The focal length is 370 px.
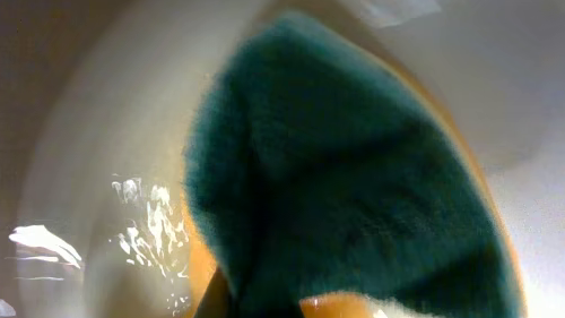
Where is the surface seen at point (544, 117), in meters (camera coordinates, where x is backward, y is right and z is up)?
(-0.094, 0.064, 0.010)

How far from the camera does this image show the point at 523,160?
9.9 centimetres

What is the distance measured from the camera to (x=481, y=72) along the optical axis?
89 millimetres

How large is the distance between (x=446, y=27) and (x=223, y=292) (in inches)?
2.97

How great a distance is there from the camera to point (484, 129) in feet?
0.312

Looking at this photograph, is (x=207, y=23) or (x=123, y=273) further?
(x=123, y=273)

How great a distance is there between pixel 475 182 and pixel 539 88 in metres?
0.027

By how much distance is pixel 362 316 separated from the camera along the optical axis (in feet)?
0.385

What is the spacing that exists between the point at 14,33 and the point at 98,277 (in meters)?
0.074

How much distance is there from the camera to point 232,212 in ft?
0.314

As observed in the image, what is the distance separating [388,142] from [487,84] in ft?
0.087

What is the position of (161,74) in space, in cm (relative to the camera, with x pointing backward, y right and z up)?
(-8.6, -2.9, 2.0)

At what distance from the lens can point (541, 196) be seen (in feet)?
0.340

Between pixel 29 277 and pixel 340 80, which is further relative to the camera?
pixel 29 277

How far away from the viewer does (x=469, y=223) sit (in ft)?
0.346

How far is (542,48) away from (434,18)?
0.086 ft

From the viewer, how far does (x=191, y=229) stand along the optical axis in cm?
10.4

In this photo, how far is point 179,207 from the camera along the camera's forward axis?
0.101 m

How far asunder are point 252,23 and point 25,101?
0.061m

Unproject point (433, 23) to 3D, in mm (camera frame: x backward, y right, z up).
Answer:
(-84, 33, 30)

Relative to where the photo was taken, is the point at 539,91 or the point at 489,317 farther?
the point at 489,317
